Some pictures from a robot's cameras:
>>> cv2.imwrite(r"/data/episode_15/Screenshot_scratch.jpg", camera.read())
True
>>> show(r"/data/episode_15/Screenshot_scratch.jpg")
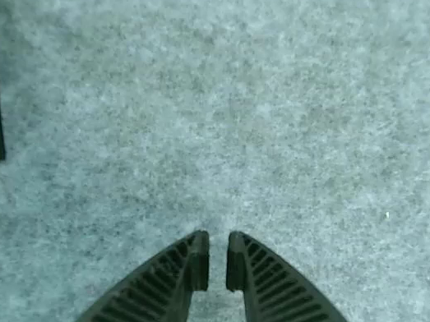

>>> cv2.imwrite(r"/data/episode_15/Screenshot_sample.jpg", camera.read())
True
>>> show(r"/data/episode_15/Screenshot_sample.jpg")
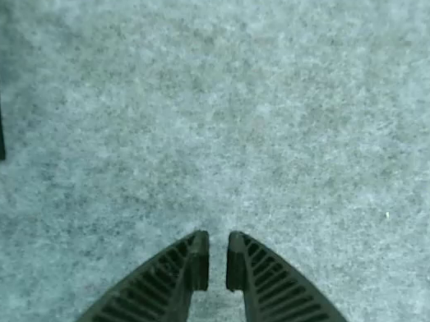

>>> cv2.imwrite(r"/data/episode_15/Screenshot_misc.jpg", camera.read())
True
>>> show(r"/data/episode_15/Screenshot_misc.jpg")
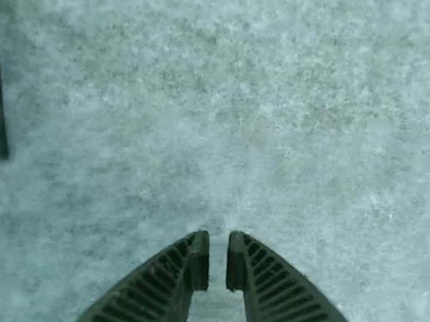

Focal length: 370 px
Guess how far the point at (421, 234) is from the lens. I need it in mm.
133 mm
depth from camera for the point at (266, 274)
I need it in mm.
101 mm
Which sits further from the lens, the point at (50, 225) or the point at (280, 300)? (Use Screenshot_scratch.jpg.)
the point at (50, 225)
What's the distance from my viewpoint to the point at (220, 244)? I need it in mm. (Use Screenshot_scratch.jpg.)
133 mm
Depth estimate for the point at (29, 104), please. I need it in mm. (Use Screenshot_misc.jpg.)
142 mm
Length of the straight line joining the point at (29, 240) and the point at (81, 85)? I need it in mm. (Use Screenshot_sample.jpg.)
59 mm
